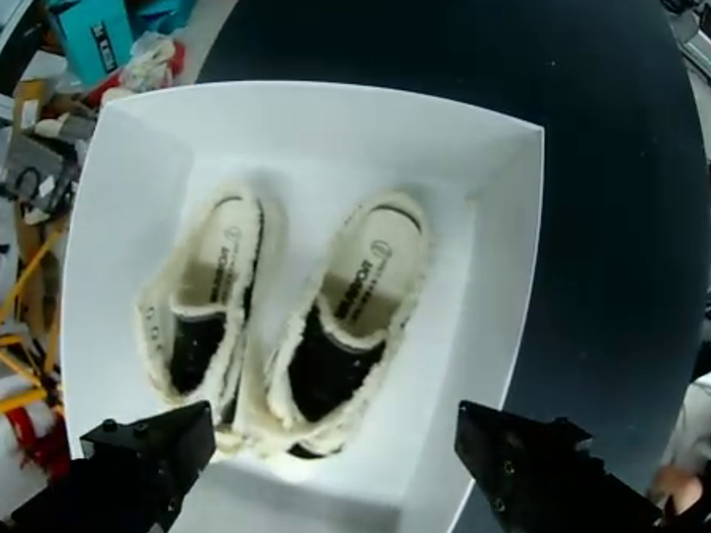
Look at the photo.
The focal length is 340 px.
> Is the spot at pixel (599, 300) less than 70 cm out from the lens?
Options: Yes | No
Yes
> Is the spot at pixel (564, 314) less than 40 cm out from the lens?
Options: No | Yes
Yes
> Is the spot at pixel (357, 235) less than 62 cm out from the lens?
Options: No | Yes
Yes
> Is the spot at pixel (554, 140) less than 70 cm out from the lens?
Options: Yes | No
Yes
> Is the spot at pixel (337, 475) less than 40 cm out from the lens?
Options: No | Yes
Yes
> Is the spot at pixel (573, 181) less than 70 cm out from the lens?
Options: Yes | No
Yes
